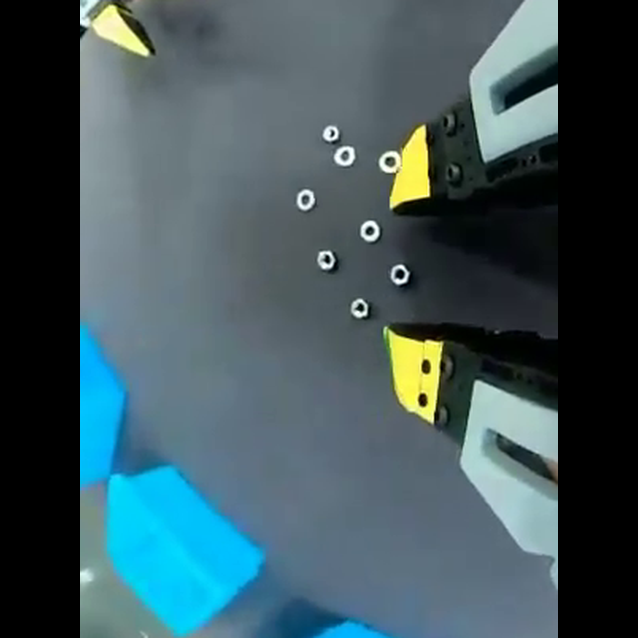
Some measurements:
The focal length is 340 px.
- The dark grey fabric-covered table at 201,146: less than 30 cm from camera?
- Yes
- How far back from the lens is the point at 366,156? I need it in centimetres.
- Roughly 14.0 cm
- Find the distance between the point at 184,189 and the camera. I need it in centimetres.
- Roughly 20.0 cm
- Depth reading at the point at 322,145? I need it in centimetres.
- Roughly 14.9 cm
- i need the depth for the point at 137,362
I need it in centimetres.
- Roughly 24.4 cm
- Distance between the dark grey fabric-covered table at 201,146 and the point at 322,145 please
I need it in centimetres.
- Roughly 9.2 cm
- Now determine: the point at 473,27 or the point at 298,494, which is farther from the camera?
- The point at 298,494
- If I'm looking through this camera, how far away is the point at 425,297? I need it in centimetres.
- Roughly 13.6 cm
